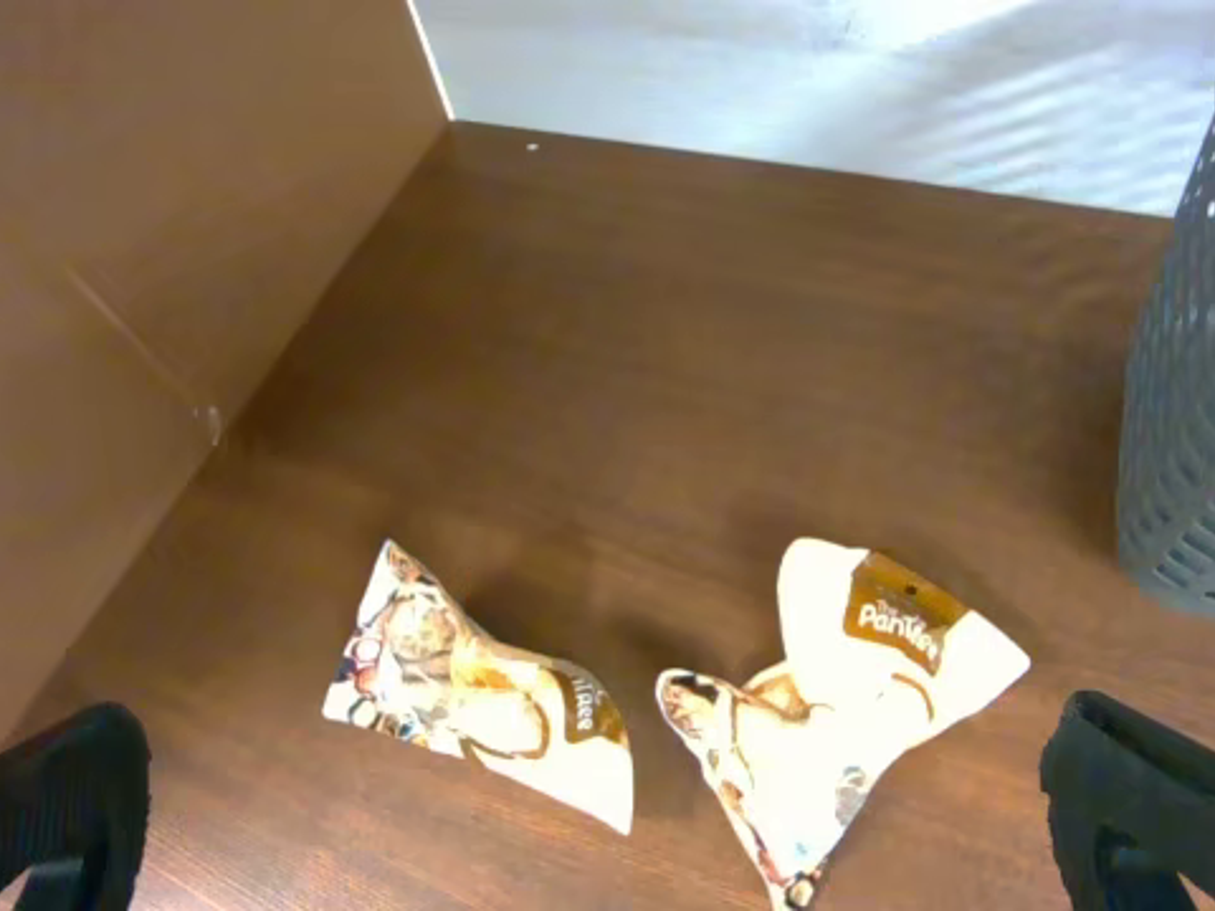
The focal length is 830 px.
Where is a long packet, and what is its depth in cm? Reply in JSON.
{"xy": [477, 699], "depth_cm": 48.6}
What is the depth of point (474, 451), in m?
0.640
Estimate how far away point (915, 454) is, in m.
0.584
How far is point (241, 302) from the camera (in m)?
0.671
